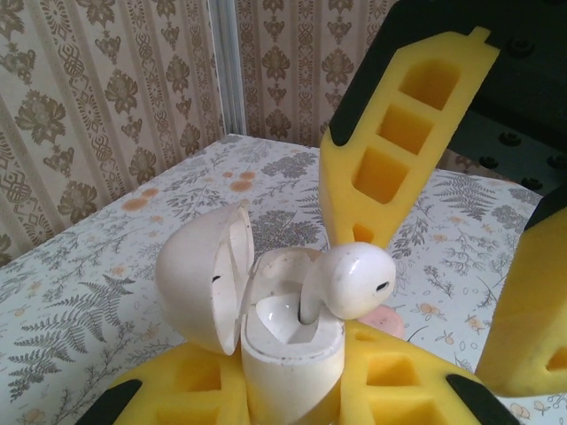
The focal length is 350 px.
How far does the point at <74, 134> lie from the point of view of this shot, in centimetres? ~52.0 cm
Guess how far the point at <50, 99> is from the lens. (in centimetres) ~47.8 cm
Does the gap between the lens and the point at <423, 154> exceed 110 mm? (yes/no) no
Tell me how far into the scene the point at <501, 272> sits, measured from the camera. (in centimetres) ~42.0 cm
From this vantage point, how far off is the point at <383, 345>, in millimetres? ~73 mm
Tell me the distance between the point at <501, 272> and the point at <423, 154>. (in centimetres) ~42.7 cm
